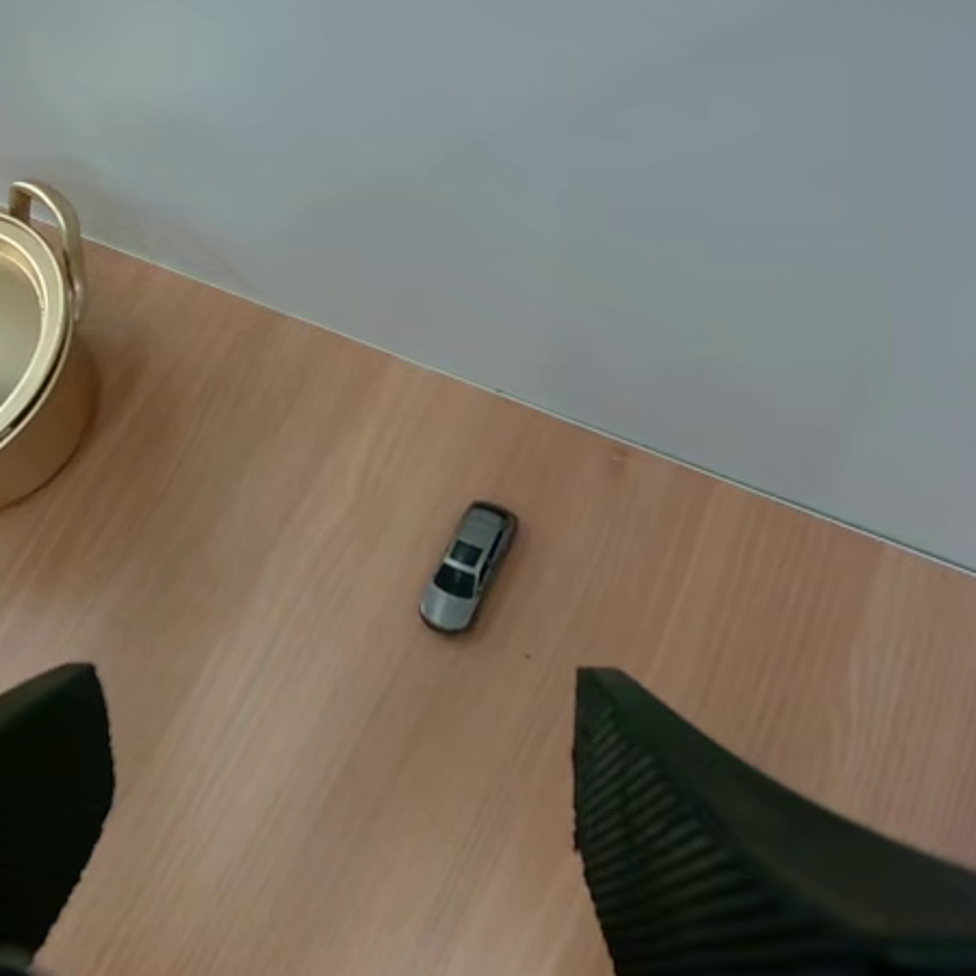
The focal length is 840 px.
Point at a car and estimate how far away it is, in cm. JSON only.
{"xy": [469, 567], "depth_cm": 39.1}
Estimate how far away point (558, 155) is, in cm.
27.5
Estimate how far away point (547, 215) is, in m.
0.304
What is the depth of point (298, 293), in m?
0.462
